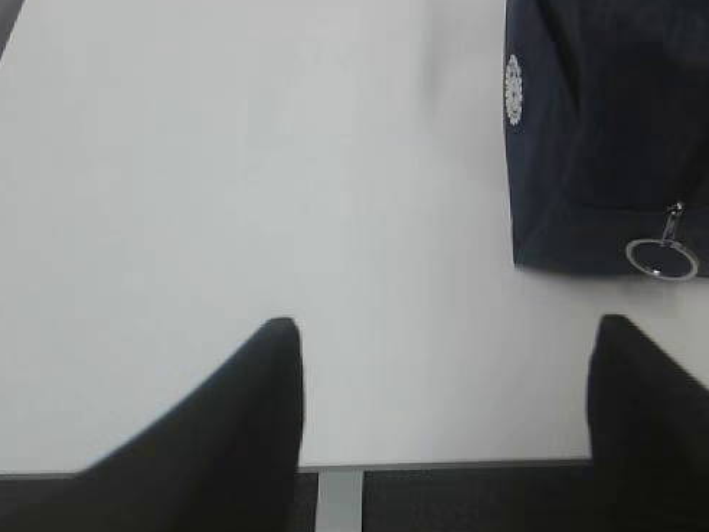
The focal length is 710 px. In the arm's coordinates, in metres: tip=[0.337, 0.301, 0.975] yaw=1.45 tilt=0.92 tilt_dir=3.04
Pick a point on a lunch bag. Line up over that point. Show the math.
Lunch bag: at (649, 72)
Going straight down, the gripper lands at: (444, 516)
Error right in the image ≈ 0.062 m
Error up in the image ≈ 0.109 m
Image right, in the arm's axes = (cos(yaw), sin(yaw)) = (cos(1.45), sin(1.45)) = (0.121, 0.993)
Image up, in the arm's axes = (-sin(yaw), cos(yaw)) = (-0.993, 0.121)
Move = error right * image right + error up * image up = 0.062 * (0.121, 0.993) + 0.109 * (-0.993, 0.121) = (-0.101, 0.075) m
New position = tip + move = (0.337, 0.301) + (-0.101, 0.075) = (0.236, 0.376) m
Distance to move = sqrt((-0.101)^2 + 0.075^2) = 0.126 m
Lined up already (within 0.02 m)? 0.126 >= 0.02, so no
